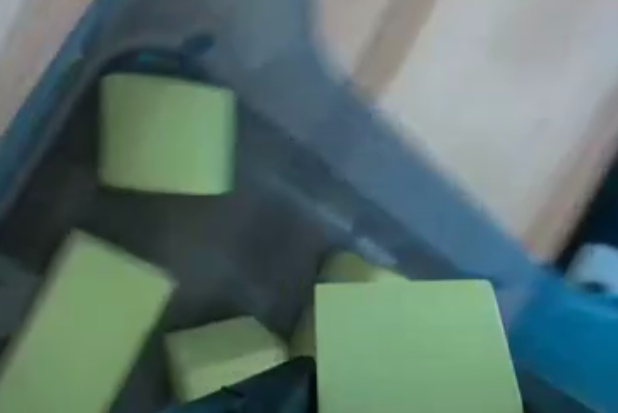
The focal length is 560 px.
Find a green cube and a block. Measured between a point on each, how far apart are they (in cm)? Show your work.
Green cube: pixel (166, 115), depth ~ 15.0 cm
Block: pixel (95, 312), depth ~ 16.1 cm
Offset across the image ~ 5.9 cm
Depth offset = 16.1 - 15.0 = 1.1 cm
Straight-line distance = sqrt(offset across the image**2 + depth offset**2) = sqrt(5.9**2 + 1.1**2) = 6.0 cm
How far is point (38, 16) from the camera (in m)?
0.148
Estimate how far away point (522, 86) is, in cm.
24.5
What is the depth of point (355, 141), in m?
0.209
